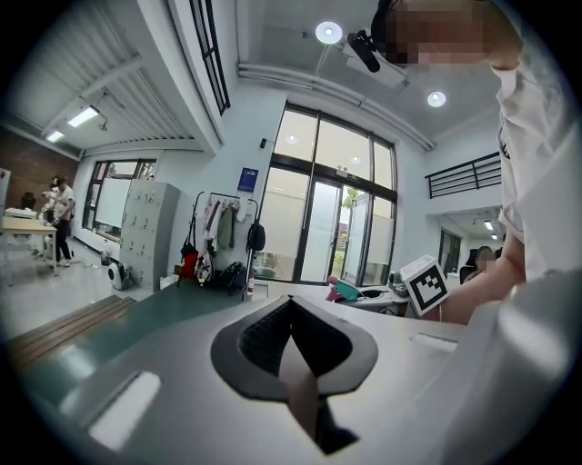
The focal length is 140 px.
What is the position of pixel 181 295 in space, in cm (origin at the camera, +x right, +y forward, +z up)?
(-142.8, 142.4, -85.4)

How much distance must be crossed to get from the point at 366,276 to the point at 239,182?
343.3cm

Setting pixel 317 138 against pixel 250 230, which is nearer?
pixel 250 230

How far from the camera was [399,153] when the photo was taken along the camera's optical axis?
3048 mm

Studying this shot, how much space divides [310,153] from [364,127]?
201.5 centimetres

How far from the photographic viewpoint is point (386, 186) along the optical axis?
3.183 meters

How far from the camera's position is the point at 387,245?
308.9 centimetres

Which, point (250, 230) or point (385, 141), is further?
point (385, 141)

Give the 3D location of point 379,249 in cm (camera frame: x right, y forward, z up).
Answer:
(220.5, 304.2, -46.2)

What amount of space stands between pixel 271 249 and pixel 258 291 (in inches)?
33.03

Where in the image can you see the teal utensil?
[346,291]

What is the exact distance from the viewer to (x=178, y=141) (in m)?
1.932

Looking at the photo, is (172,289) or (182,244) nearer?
(172,289)

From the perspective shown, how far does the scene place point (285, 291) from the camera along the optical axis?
2.168 feet

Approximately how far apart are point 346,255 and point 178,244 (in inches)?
144.77

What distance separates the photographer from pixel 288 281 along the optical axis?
105.38 inches

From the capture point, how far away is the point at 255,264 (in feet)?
8.512

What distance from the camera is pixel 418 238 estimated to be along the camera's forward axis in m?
2.970
